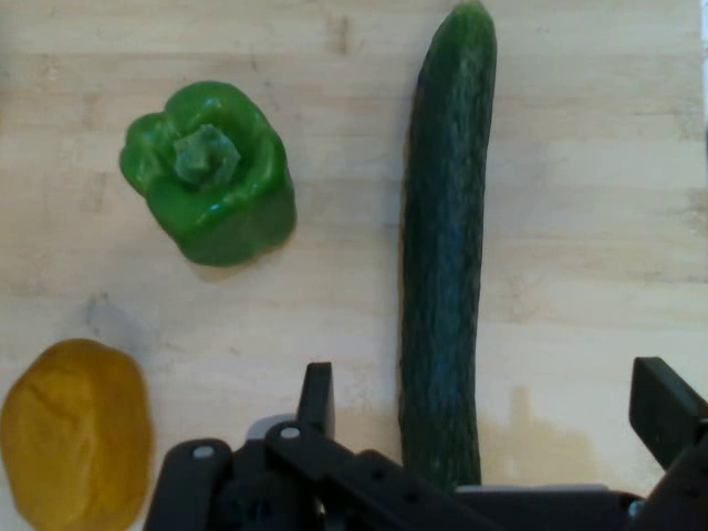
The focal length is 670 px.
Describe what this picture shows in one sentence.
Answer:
A green bell pepper, a long cucumber and a yellowish-brown lump lie on a light wooden surface, with black gripper parts along the bottom edge.
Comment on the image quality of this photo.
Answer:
The photo is evenly lit but slightly soft and grainy.
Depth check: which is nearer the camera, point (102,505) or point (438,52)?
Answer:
point (102,505)
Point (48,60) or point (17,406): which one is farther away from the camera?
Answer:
point (48,60)
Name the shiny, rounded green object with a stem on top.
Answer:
A green bell pepper
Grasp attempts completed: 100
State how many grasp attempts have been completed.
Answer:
100 grasp attempts have been completed.
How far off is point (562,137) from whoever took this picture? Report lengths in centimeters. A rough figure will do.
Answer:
35 cm
